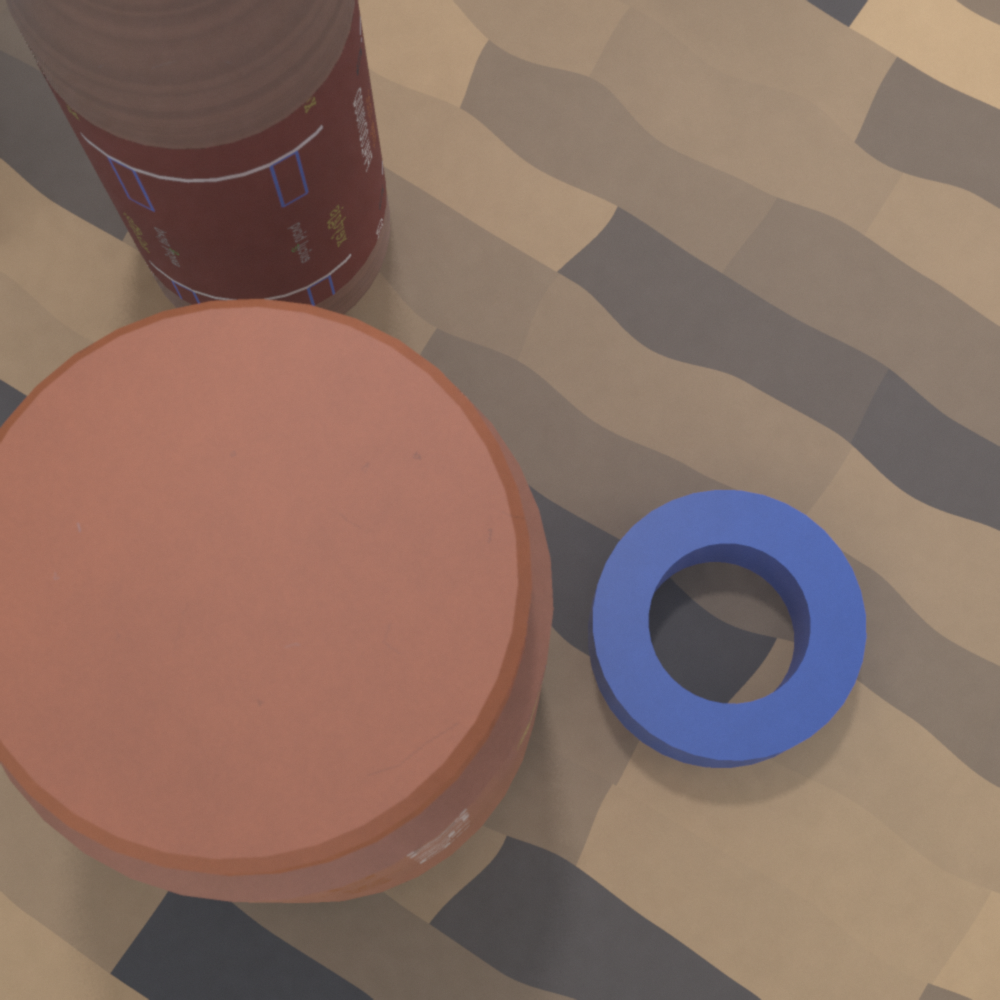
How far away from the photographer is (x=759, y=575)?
357 millimetres

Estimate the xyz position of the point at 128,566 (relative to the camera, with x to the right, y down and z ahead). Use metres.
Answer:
(-0.052, 0.009, 0.239)

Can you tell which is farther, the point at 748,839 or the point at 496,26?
the point at 496,26

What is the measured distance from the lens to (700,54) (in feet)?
1.264

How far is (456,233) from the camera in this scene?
14.77 inches

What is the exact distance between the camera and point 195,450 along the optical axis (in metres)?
0.243

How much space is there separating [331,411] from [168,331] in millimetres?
27

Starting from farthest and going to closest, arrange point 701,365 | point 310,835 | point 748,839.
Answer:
point 701,365 > point 748,839 > point 310,835

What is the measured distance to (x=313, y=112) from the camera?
282 millimetres

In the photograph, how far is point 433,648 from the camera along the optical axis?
236 millimetres

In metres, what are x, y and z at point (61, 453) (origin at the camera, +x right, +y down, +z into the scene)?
(-0.062, -0.007, 0.243)

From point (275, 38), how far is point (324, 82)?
21 mm

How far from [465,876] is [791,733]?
0.071 metres

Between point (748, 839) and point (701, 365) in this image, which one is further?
point (701, 365)

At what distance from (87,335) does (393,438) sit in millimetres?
149

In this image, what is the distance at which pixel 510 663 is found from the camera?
237 mm

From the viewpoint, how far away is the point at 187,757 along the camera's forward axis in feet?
0.764

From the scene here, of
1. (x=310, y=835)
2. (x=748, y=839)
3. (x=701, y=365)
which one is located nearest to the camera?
(x=310, y=835)

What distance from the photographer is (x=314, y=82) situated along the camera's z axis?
275 millimetres

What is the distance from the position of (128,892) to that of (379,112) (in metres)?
0.177

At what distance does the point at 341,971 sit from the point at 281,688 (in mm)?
124

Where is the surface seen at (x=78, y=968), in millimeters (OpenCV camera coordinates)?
(-84, 93, 339)
